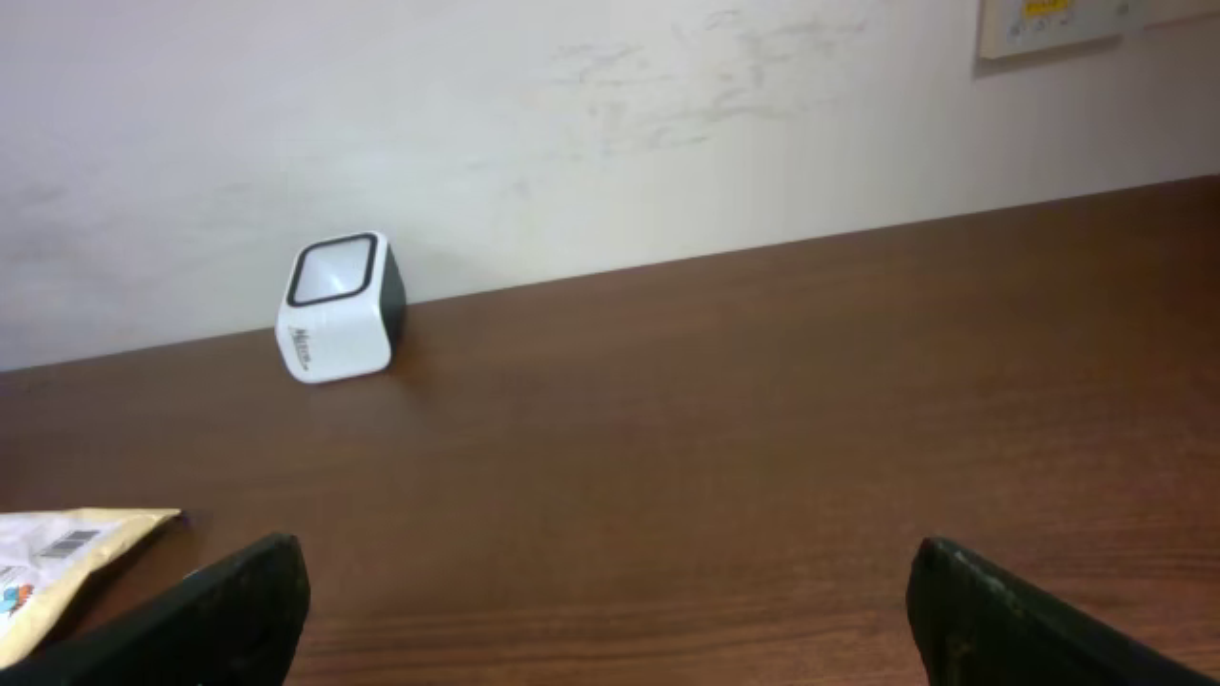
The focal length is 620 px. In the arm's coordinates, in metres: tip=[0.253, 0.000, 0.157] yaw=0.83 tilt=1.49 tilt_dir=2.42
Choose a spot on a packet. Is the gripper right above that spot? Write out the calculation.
Packet: at (58, 544)
Spot straight below the gripper: below the picture
Error right in the picture ~ -0.332 m
Error up in the picture ~ 0.173 m
Picture right, in the arm's axes = (cos(yaw), sin(yaw)) = (cos(0.83), sin(0.83)) = (0.675, 0.738)
Picture up, in the arm's axes = (-sin(yaw), cos(yaw)) = (-0.738, 0.675)
Move = error right * picture right + error up * picture up = -0.332 * (0.675, 0.738) + 0.173 * (-0.738, 0.675) = (-0.352, -0.128) m
Goal = tip + move = (0.253, 0.000) + (-0.352, -0.128) = (-0.099, -0.128) m
Length of the move = sqrt((-0.352)**2 + (-0.128)**2) = 0.375 m
Lined up (within 0.02 m)? 0.375 >= 0.02, so no
